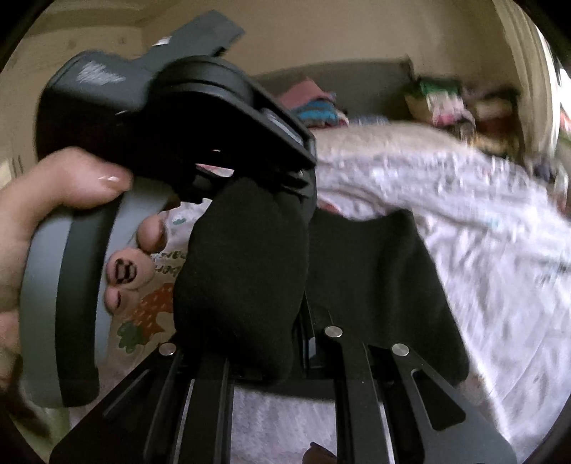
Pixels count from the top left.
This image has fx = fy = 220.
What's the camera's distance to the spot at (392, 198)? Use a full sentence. The estimated depth of the spot at (392, 198) from the camera is 13.6 inches.
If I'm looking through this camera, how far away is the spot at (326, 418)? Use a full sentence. The spot at (326, 418) sits 4.2 inches from the camera.
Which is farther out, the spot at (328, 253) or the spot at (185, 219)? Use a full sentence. In this photo, of the spot at (328, 253) and the spot at (185, 219), the more distant one is the spot at (185, 219).
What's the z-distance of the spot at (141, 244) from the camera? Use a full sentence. The camera is separated from the spot at (141, 244) by 3.3 inches.
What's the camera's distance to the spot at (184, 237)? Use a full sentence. The spot at (184, 237) has a depth from the camera of 14.0 inches.
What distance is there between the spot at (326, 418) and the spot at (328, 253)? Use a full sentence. The spot at (326, 418) and the spot at (328, 253) are 6.5 inches apart.
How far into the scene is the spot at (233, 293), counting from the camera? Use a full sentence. From where the picture was taken, the spot at (233, 293) is about 2.8 inches away.
